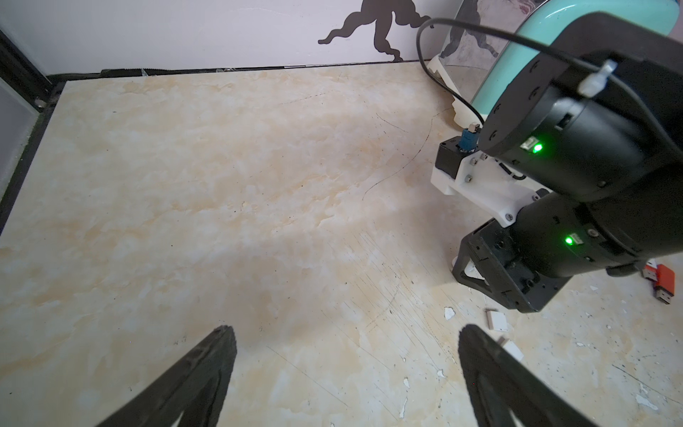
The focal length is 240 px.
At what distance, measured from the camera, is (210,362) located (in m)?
0.08

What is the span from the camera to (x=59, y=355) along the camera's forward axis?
0.664 ft

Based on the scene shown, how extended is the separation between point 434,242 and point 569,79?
0.21 metres

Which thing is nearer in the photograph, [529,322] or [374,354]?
[374,354]

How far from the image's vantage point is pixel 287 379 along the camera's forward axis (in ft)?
0.70

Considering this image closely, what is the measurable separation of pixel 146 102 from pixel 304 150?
249 millimetres

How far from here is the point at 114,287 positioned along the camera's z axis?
0.761ft

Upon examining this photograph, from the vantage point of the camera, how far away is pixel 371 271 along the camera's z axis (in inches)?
10.67

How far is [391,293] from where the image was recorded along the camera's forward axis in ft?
0.86

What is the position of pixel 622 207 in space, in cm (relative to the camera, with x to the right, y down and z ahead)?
(15.2, 0.2, 13.0)

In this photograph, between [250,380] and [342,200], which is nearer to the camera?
[250,380]

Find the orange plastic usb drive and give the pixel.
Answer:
[666, 277]

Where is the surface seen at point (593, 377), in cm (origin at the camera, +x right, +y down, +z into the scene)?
(25.5, 16.6, 24.4)

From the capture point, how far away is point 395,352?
0.23 m

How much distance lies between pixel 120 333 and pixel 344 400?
0.21 m

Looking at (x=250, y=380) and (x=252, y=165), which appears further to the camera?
(x=252, y=165)

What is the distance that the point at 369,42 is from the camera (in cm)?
48.7

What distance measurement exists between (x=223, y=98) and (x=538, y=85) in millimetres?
402
